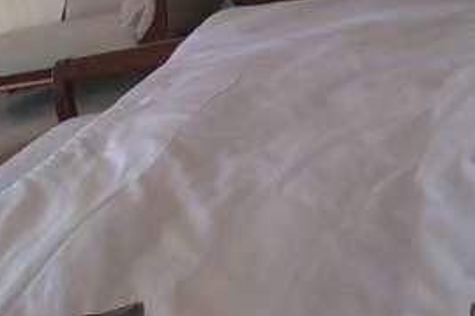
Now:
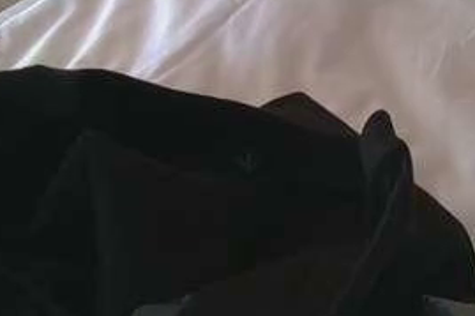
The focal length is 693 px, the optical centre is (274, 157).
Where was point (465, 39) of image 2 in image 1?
[187, 273]
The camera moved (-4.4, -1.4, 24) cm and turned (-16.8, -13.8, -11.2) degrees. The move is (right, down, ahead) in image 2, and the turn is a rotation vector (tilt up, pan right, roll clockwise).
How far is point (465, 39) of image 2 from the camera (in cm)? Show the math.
Match in image 1: (187, 273)
Lens distortion: small
With the camera's turn undone = (187, 273) rotated by (16.8, 13.8, 11.2) degrees = (354, 66)
Parallax in x = 354 - 465 = -111 px
Pixels from centre = 354 - 274 = 80 px
Depth = (focal length * move right - pixels from centre * move ahead) / parallax = (693 * (-4.4) - 80 * 24) / (-111) = (-3049.2 - 1920) / (-111) = -4969.2 / (-111) = 44.8 cm
